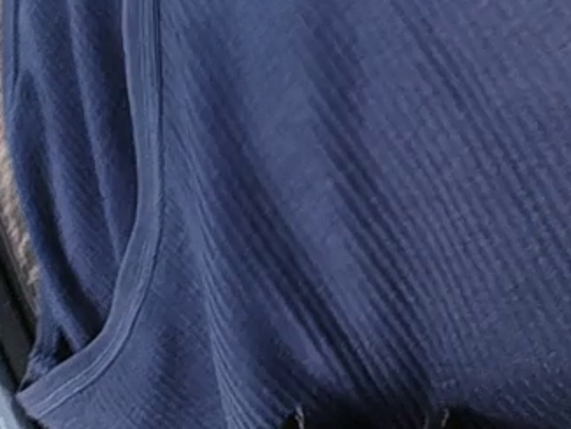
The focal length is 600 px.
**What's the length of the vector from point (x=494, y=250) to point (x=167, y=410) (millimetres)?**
Roughly 84 mm

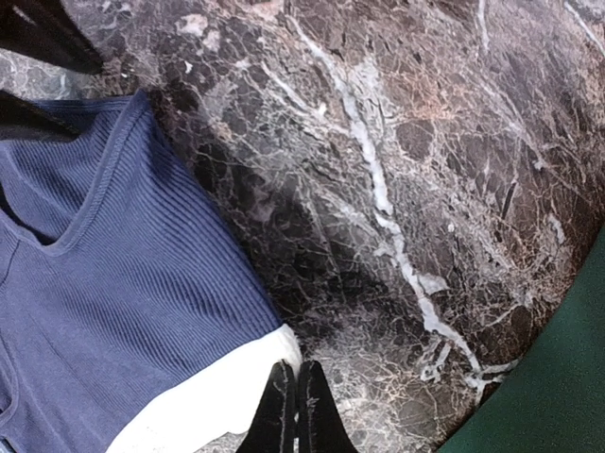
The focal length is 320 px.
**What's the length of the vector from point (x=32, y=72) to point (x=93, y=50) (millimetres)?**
Roughly 69 mm

